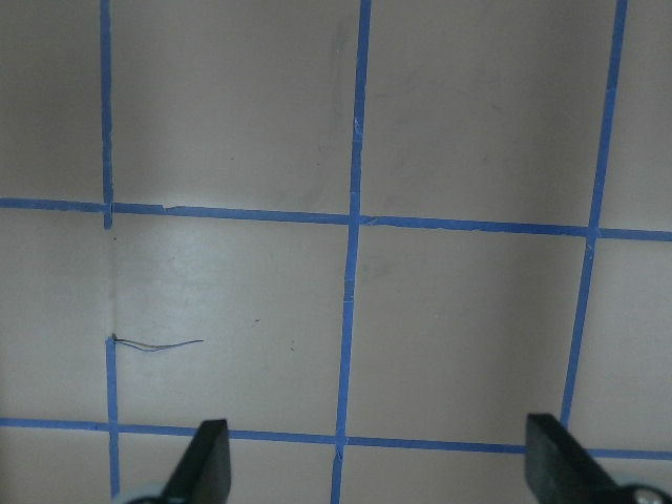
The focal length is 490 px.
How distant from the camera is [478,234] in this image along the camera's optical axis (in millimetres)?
487

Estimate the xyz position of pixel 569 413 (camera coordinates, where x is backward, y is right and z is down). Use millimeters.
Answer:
(-521, 249, 171)

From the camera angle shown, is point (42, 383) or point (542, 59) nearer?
point (542, 59)

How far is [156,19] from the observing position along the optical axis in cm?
45.4

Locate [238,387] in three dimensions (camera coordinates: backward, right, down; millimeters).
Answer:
(-518, -104, 143)

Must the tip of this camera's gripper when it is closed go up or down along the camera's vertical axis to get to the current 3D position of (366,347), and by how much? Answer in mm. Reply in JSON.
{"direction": "down", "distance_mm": 40}

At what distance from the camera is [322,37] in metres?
0.455

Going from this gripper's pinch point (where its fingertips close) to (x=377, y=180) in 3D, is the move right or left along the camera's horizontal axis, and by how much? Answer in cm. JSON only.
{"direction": "right", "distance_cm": 2.7}

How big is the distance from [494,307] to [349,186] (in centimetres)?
19.3

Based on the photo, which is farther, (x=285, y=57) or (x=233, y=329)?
(x=233, y=329)

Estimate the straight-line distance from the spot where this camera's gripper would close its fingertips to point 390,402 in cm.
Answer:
37.6

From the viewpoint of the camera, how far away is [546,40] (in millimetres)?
454

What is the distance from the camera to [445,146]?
472 millimetres

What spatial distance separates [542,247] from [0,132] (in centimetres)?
54.7

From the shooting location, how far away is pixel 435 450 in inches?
20.87

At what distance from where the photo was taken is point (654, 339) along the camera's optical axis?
506mm

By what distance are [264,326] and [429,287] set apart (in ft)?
0.575

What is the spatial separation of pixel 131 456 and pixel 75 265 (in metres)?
0.218

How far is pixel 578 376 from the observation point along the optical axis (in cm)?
51.3

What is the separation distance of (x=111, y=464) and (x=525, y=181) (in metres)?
0.532

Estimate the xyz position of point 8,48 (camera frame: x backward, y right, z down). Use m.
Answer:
(-0.460, -0.312, -0.195)

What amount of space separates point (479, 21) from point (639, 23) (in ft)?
0.492

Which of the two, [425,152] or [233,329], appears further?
[233,329]

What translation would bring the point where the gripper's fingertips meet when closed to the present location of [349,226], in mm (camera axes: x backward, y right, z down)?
(-326, 0, -85)

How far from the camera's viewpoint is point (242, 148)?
1.555 ft
